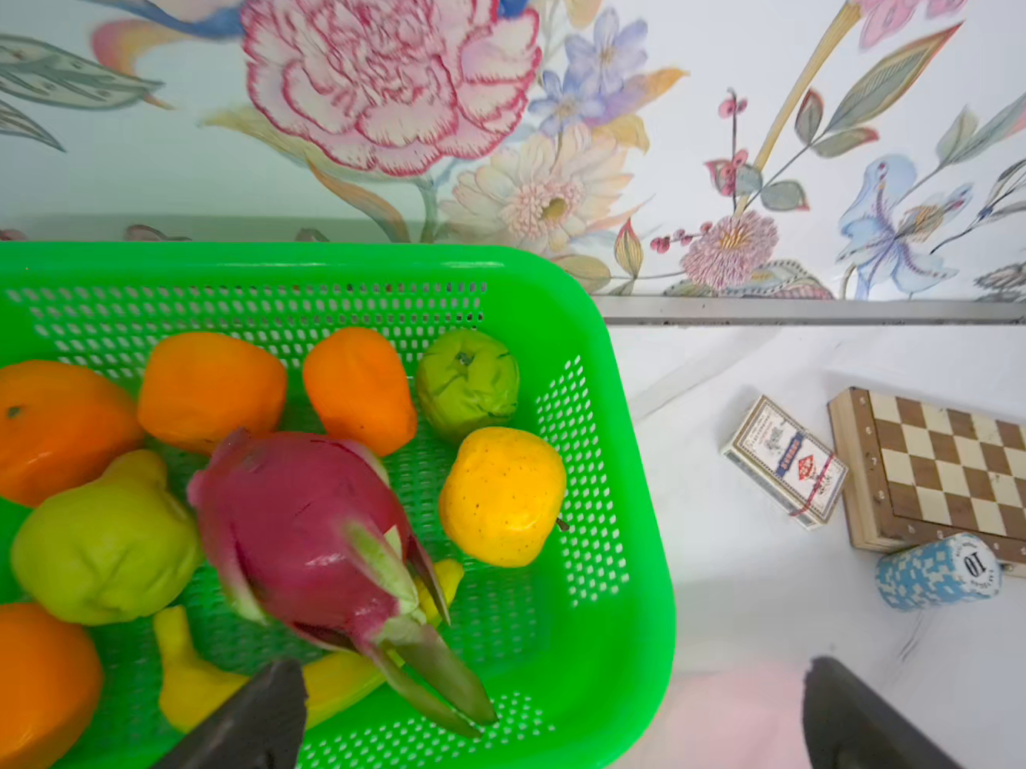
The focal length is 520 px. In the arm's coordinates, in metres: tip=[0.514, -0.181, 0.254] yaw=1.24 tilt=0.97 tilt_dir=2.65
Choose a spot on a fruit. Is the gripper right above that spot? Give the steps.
Fruit: at (302, 522)
Where the gripper would land: (469, 693)
Error right in the image ≈ -0.082 m
Error up in the image ≈ 0.066 m
Image right, in the arm's axes = (cos(yaw), sin(yaw)) = (cos(1.24), sin(1.24)) = (0.325, 0.946)
Image up, in the arm's axes = (-sin(yaw), cos(yaw)) = (-0.946, 0.325)
Move = error right × image right + error up × image up = -0.082 × (0.325, 0.946) + 0.066 × (-0.946, 0.325) = (-0.089, -0.056) m
Goal = tip + move = (0.514, -0.181) + (-0.089, -0.056) = (0.425, -0.237) m
Length of the move = √((-0.089)² + (-0.056)²) = 0.105 m
Lined up (within 0.02 m)? 0.105 ≥ 0.02, so no
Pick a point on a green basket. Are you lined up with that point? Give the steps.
Green basket: at (639, 586)
Where the gripper would land: (469, 693)
Error right in the image ≈ 0.080 m
Error up in the image ≈ 0.043 m
Image right, in the arm's axes = (cos(yaw), sin(yaw)) = (cos(1.24), sin(1.24)) = (0.325, 0.946)
Image up, in the arm's axes = (-sin(yaw), cos(yaw)) = (-0.946, 0.325)
Move = error right × image right + error up × image up = 0.080 × (0.325, 0.946) + 0.043 × (-0.946, 0.325) = (-0.015, 0.090) m
Goal = tip + move = (0.514, -0.181) + (-0.015, 0.090) = (0.499, -0.091) m
Length of the move = √((-0.015)² + 0.090²) = 0.091 m
Lined up (within 0.02 m)? 0.091 ≥ 0.02, so no
